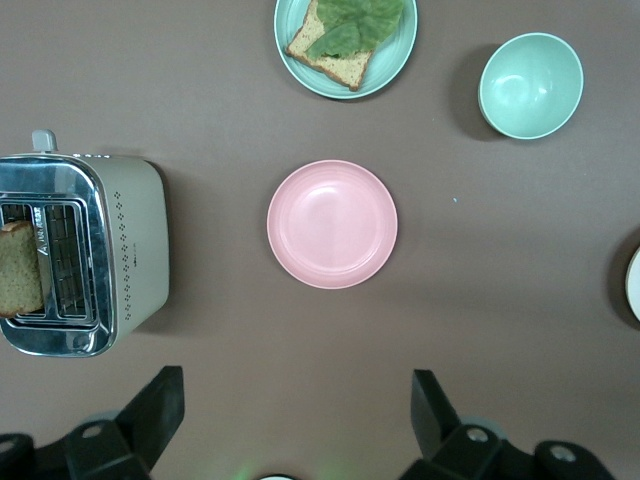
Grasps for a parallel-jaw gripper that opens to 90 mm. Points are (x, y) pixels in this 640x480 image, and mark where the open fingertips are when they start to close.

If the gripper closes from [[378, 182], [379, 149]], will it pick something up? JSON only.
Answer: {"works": false, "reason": "finger_hits_object"}

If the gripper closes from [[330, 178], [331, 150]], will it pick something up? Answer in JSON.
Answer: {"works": true}

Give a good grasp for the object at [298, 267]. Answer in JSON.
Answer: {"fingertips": [[375, 231], [401, 235]]}

